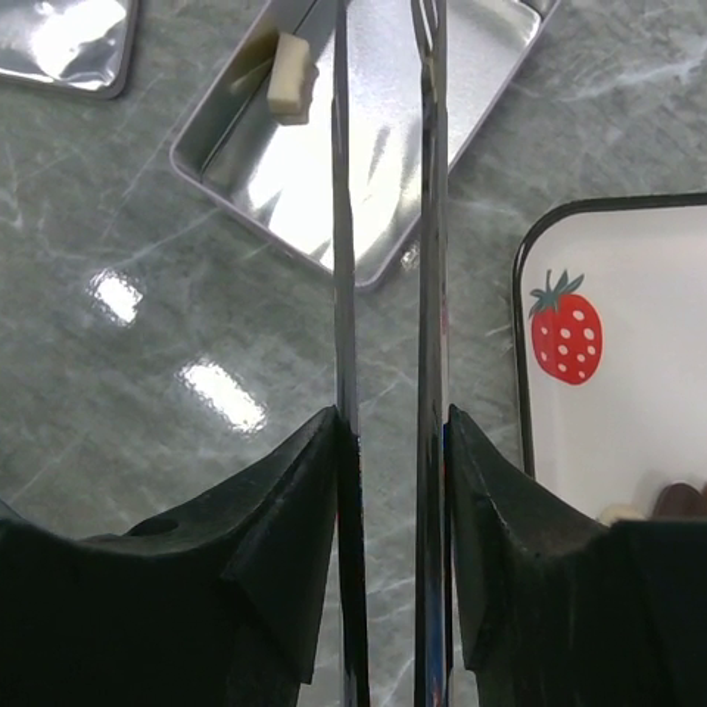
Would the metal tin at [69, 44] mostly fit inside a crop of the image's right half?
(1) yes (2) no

2

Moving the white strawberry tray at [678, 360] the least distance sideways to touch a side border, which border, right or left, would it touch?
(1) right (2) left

1

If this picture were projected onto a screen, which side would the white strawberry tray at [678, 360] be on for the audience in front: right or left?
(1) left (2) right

2

